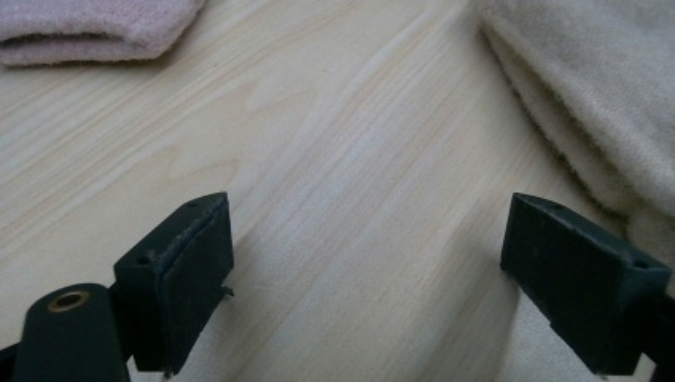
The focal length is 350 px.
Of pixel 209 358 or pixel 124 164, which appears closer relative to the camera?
pixel 209 358

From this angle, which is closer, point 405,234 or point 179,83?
point 405,234

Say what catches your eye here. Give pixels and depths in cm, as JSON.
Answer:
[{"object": "cream glove", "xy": [588, 88], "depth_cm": 11.0}]

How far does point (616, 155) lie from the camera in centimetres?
10.1

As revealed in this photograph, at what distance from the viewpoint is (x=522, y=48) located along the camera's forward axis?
127 mm

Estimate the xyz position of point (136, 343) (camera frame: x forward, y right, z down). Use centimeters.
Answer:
(5.9, -3.5, 2.6)

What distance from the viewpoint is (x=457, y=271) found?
0.333ft

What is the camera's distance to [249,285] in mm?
99

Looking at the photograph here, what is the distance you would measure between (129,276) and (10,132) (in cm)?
11.5

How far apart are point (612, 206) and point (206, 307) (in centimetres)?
12.0

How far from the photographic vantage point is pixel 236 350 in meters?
0.09

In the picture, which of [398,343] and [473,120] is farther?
[473,120]

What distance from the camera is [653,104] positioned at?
0.10 m

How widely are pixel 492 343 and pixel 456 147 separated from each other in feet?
0.21

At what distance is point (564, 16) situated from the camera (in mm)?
118

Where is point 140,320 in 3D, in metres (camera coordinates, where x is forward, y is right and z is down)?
(0.058, -0.033, 0.022)

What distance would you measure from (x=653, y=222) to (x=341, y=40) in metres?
0.12

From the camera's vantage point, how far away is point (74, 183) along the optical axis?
0.378ft
